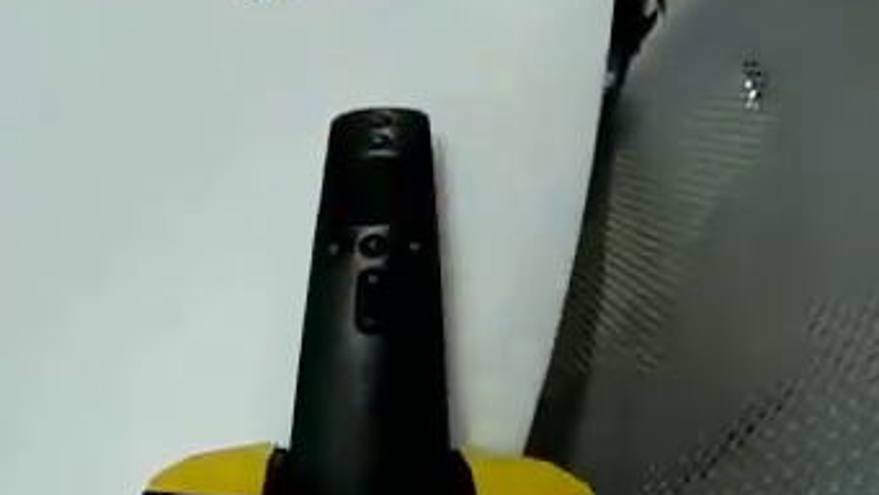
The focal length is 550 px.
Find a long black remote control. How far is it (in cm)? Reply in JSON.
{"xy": [367, 465], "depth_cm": 10.5}
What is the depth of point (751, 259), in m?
0.124
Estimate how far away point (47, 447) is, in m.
0.122
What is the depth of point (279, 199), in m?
0.192
